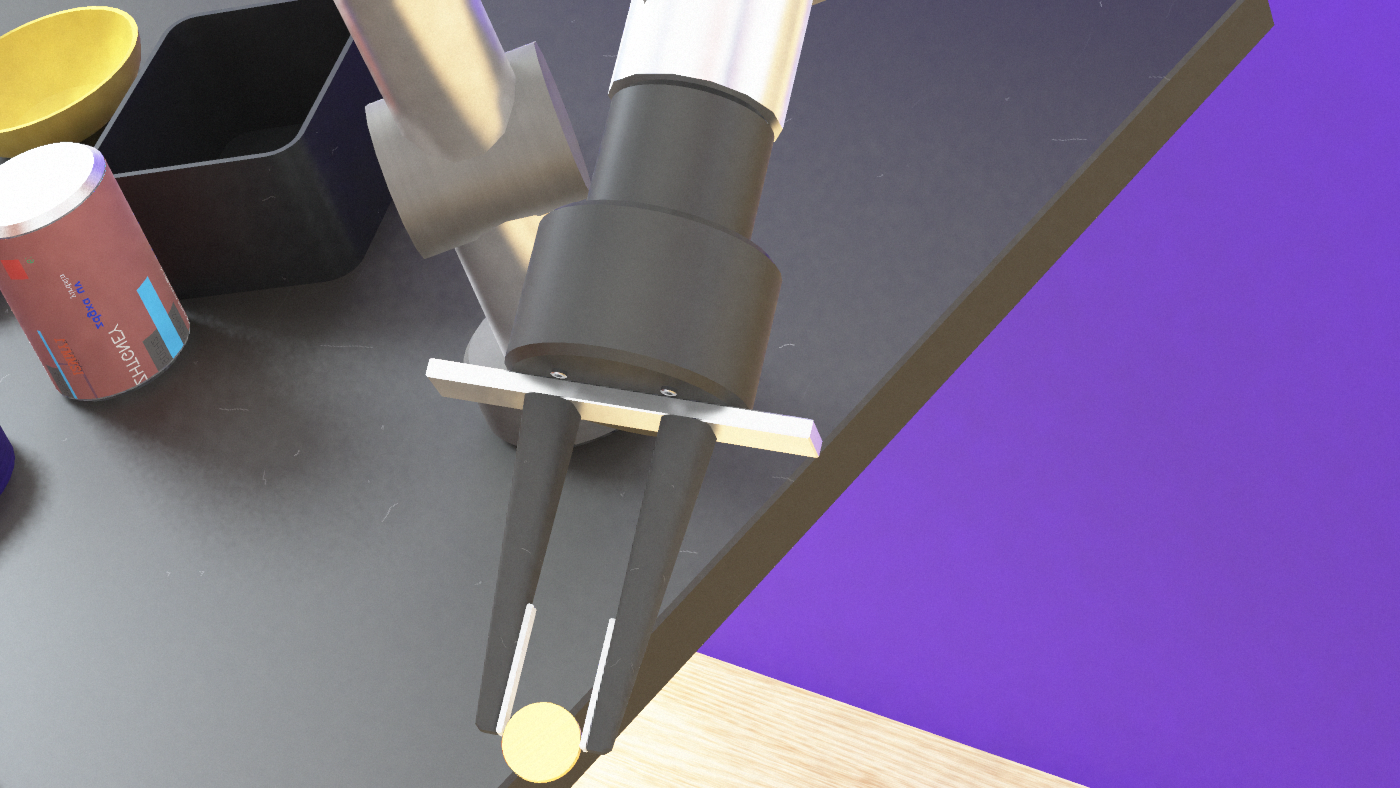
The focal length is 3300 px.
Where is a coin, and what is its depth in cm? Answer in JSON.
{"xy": [541, 742], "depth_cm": 95.9}
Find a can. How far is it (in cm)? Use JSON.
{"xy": [84, 275], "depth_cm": 158.1}
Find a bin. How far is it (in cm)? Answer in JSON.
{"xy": [244, 110], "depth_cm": 177.6}
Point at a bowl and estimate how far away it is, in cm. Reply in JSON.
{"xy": [64, 76], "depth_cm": 189.3}
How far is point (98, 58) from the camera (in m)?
1.887
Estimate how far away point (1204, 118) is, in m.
1.903
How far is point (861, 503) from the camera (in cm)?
242.5
